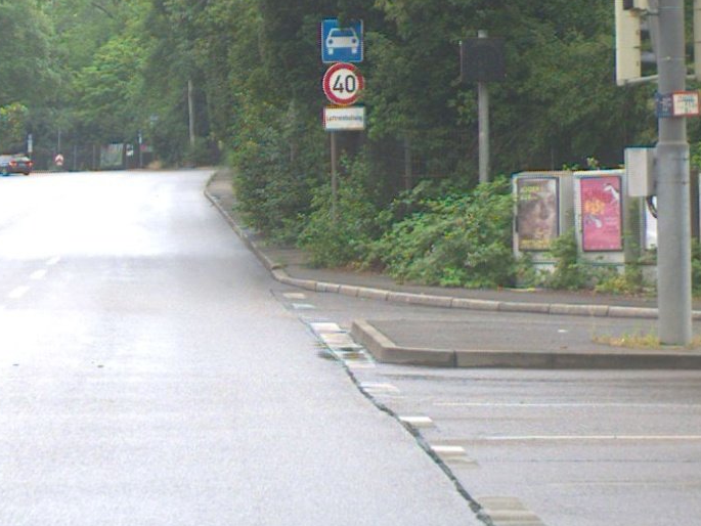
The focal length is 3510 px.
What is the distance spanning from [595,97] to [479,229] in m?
4.03

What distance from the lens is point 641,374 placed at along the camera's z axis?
2734 centimetres

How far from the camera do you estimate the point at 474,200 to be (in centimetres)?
4433

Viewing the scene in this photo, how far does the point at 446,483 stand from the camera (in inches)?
678

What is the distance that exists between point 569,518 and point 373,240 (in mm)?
32463

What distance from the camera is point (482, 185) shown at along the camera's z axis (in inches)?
1847

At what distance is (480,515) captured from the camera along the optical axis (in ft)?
50.6

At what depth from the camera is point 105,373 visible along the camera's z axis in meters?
26.0

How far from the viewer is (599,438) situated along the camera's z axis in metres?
20.2

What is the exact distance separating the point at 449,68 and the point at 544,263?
5.59 metres

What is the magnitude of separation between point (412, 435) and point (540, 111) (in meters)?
26.7

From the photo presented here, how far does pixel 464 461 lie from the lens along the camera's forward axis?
61.0 feet

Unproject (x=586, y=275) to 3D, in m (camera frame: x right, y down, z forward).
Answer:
(2.83, 0.15, 42.10)

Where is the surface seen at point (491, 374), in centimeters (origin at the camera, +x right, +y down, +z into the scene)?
(106, 83, 2647)

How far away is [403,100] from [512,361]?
20.9 meters

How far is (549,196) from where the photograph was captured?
1686 inches

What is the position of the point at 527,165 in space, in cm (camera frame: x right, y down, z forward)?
(260, -143, 5173)

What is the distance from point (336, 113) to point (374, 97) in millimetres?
6590
